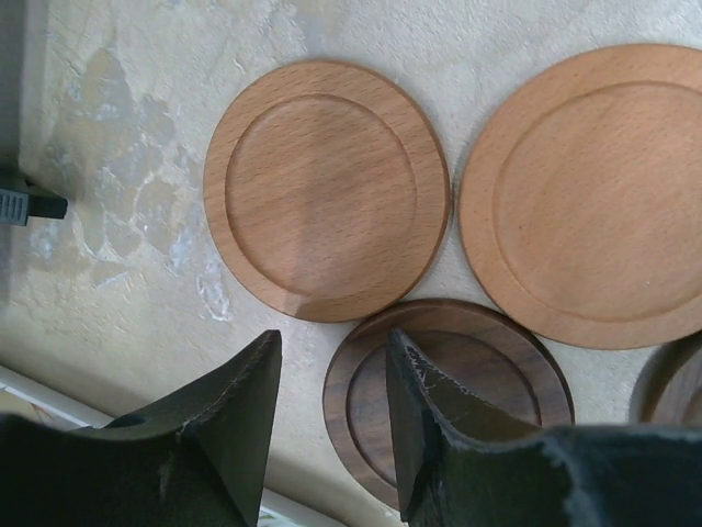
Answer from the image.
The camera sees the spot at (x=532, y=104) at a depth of 12.3 cm.
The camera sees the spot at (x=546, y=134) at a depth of 12.4 cm.
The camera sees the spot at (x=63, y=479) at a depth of 4.0 cm.
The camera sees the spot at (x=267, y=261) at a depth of 15.7 cm.
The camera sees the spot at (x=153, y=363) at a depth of 19.1 cm.
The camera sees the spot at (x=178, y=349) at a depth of 18.5 cm.
